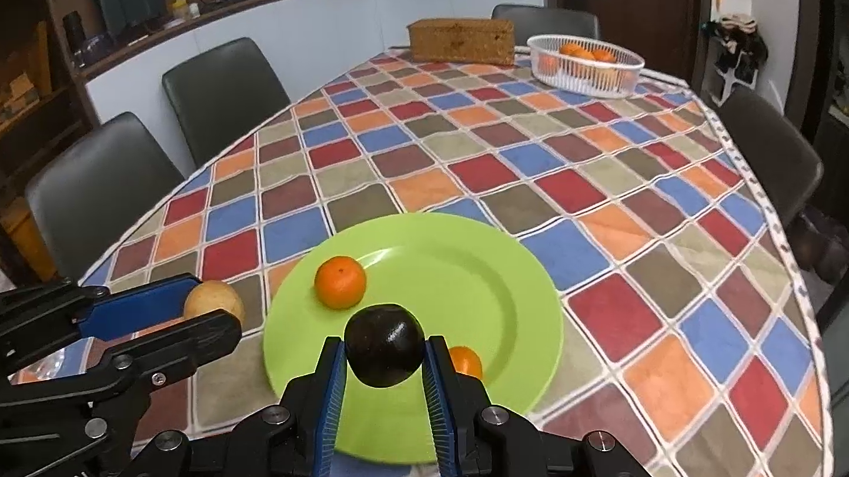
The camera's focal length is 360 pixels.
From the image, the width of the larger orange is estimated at 4.1 cm.
